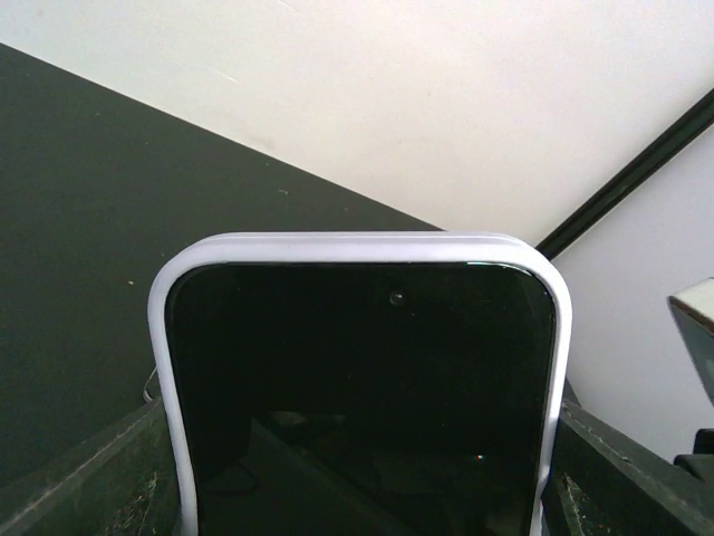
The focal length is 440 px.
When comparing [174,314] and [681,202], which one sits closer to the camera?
[174,314]

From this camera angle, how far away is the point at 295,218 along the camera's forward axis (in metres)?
0.570

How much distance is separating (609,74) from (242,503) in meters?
0.724

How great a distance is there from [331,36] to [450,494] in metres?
0.555

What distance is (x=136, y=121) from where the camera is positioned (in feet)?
1.722

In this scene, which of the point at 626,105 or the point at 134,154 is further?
the point at 626,105

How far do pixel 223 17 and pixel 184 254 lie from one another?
52.9 cm

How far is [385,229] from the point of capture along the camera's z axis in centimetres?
67.7

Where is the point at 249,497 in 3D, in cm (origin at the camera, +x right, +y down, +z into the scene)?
(-2.3, 4.8, 9.2)

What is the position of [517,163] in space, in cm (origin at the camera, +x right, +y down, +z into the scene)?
(25.6, -17.3, 70.6)

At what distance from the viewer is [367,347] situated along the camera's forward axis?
8.4cm

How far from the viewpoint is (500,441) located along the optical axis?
0.291 feet

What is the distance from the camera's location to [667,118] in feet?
2.233

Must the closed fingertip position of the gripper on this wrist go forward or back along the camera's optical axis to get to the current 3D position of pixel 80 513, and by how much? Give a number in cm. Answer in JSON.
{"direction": "back", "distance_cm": 2.9}

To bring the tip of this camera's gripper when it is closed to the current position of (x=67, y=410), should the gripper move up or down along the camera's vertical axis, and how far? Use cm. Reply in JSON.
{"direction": "down", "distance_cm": 5.9}

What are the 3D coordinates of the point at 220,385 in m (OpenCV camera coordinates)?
(-0.027, 0.023, 0.086)

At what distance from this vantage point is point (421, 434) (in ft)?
0.293

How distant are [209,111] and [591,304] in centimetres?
67.9

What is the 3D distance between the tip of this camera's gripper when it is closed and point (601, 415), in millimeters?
720

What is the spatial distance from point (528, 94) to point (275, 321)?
652 millimetres

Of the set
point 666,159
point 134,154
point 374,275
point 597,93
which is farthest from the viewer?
point 666,159

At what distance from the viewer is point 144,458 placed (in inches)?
3.31

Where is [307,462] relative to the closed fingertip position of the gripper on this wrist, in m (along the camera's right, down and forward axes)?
(-0.011, 0.007, -0.005)

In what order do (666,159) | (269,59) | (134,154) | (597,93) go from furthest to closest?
(666,159), (597,93), (269,59), (134,154)

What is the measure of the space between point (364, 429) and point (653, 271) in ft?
2.448

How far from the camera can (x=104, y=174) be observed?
1.442 ft

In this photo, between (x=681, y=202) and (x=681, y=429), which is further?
(x=681, y=202)
